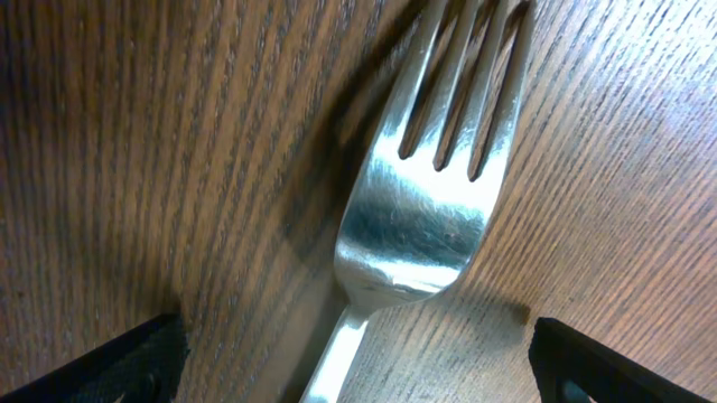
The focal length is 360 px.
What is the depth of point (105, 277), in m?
0.091
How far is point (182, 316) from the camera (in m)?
0.097
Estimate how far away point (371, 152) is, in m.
0.069
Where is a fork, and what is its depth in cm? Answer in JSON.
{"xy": [419, 208], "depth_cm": 7.2}
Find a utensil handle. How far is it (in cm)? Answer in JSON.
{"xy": [340, 340], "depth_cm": 9.9}
